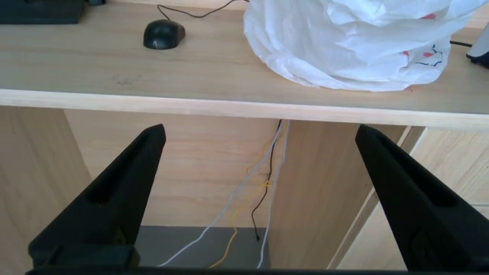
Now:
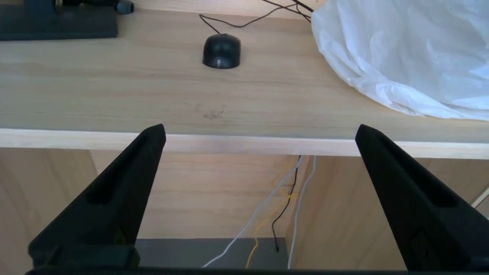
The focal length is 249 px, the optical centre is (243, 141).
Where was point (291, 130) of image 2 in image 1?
[189, 93]
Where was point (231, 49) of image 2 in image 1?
[171, 32]
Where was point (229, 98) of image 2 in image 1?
[150, 70]
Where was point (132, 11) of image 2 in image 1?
[104, 2]
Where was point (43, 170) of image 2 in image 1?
[24, 147]
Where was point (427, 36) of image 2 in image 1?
[309, 14]
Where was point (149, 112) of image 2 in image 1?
[75, 78]
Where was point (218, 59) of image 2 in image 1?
[154, 40]
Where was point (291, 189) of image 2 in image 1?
[267, 178]
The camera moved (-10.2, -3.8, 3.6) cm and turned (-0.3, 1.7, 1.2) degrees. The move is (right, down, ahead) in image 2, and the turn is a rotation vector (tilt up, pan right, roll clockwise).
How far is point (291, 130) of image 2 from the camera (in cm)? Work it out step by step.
Same point in image 1: (189, 93)
Lens distortion: small
Corrected for the turn = (189, 93) rotated by (0.3, -1.7, -1.2) degrees = (180, 93)
Shift in x = 180 - 291 = -111 px
Pixels from centre = 180 - 243 = -63 px
Depth = (focal length · move right - pixels from centre · move ahead) / shift = (249 · (-10.2) - (-63) · 3.6) / (-111) = (-2539.8 - (-226.8)) / (-111) = -2313 / (-111) = 20.8 cm
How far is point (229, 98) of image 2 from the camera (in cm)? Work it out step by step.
Same point in image 1: (150, 70)
Lens distortion: small
Corrected for the turn = (150, 70) rotated by (0.3, -1.7, -1.2) degrees = (140, 70)
Shift in x = 140 - 229 = -89 px
Pixels from centre = 140 - 243 = -103 px
Depth = (focal length · move right - pixels from centre · move ahead) / shift = (249 · (-10.2) - (-103) · 3.6) / (-89) = (-2539.8 - (-370.8)) / (-89) = -2169 / (-89) = 24.4 cm
